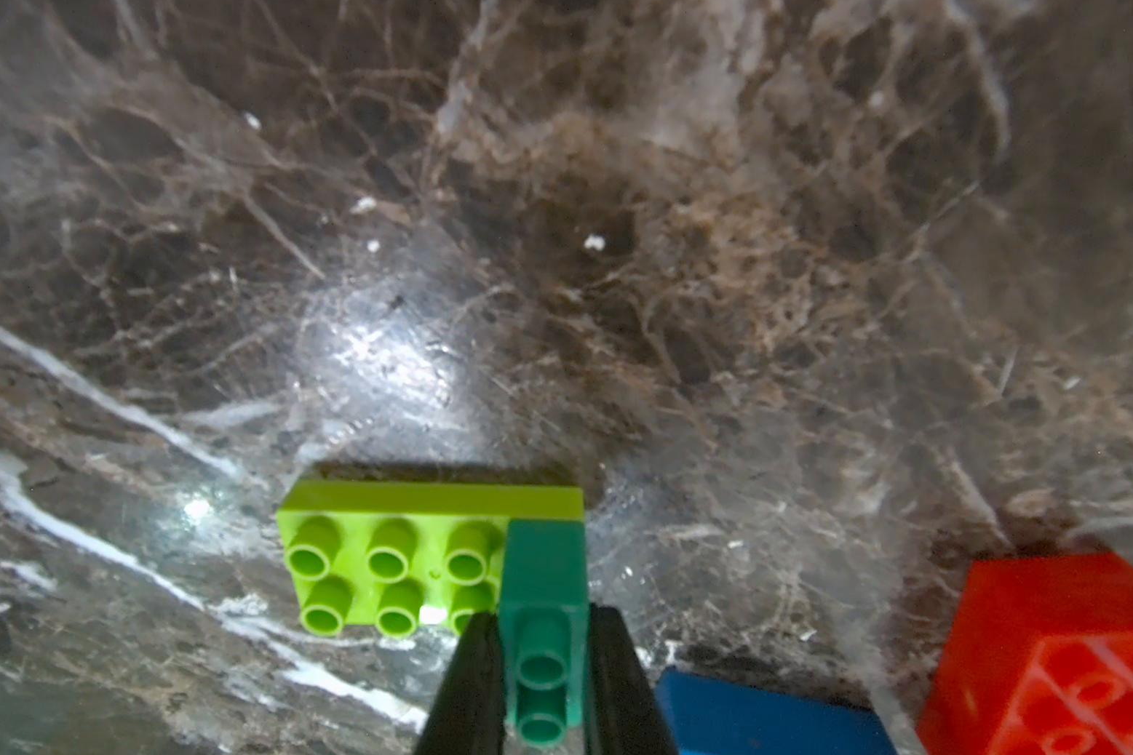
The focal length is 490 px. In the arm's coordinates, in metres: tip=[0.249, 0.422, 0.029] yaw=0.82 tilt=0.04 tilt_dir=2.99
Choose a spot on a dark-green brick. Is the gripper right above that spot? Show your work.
Dark-green brick: at (543, 572)
Spot straight below the gripper: (547, 637)
Error right in the image ≈ -0.001 m
Error up in the image ≈ 0.016 m
Image right, in the arm's axes = (cos(yaw), sin(yaw)) = (cos(0.82), sin(0.82)) = (0.682, 0.731)
Image up, in the arm's axes = (-sin(yaw), cos(yaw)) = (-0.731, 0.682)
Move = error right * image right + error up * image up = -0.001 * (0.682, 0.731) + 0.016 * (-0.731, 0.682) = (-0.012, 0.010) m
Goal = tip + move = (0.249, 0.422) + (-0.012, 0.010) = (0.237, 0.432) m
Distance to move = sqrt((-0.012)^2 + 0.010^2) = 0.016 m
Lined up (within 0.02 m)? 0.016 < 0.02, so yes
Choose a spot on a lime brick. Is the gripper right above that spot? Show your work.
Lime brick: at (392, 566)
Spot straight below the gripper: (547, 637)
Error right in the image ≈ -0.032 m
Error up in the image ≈ 0.007 m
Image right, in the arm's axes = (cos(yaw), sin(yaw)) = (cos(0.82), sin(0.82)) = (0.682, 0.731)
Image up, in the arm's axes = (-sin(yaw), cos(yaw)) = (-0.731, 0.682)
Move = error right * image right + error up * image up = -0.032 * (0.682, 0.731) + 0.007 * (-0.731, 0.682) = (-0.027, -0.019) m
Goal = tip + move = (0.249, 0.422) + (-0.027, -0.019) = (0.222, 0.403) m
Distance to move = sqrt((-0.027)^2 + (-0.019)^2) = 0.033 m
Lined up (within 0.02 m)? 0.033 >= 0.02, so no
